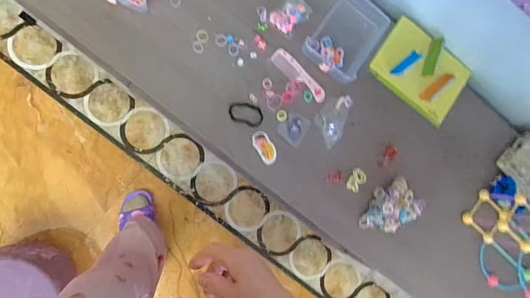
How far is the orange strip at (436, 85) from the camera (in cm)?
82.1
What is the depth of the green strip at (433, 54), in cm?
82.0
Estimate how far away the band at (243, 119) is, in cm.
73.5
